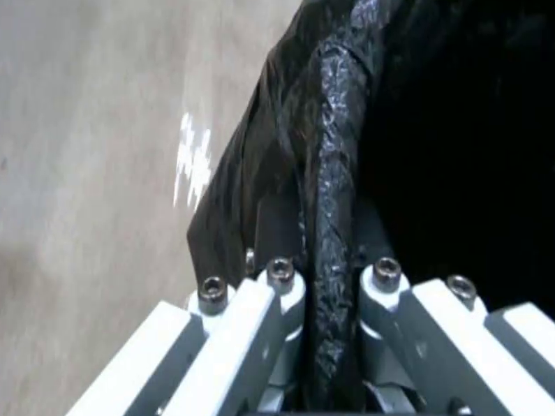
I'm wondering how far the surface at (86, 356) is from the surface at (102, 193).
14.5 centimeters
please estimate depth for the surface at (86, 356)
35.1 centimeters
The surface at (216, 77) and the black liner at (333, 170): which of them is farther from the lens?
the surface at (216, 77)
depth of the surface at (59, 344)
34.9 centimeters
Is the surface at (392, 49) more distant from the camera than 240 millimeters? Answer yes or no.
no
